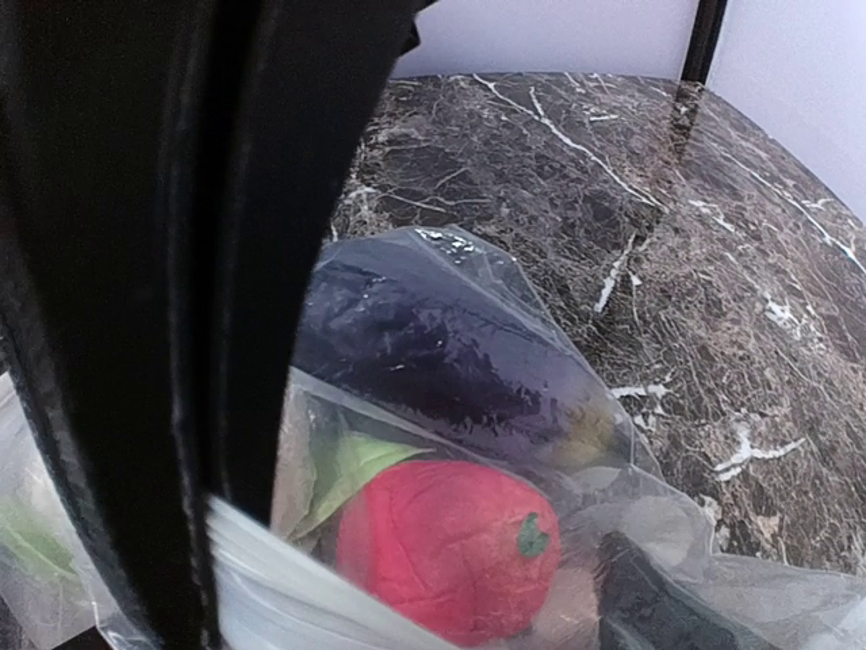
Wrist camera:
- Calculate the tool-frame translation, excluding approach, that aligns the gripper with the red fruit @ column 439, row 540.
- right 0.2in; down 0.8in
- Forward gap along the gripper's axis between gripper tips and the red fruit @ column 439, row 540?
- approximately 0.9in
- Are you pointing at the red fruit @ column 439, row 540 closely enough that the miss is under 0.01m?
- no
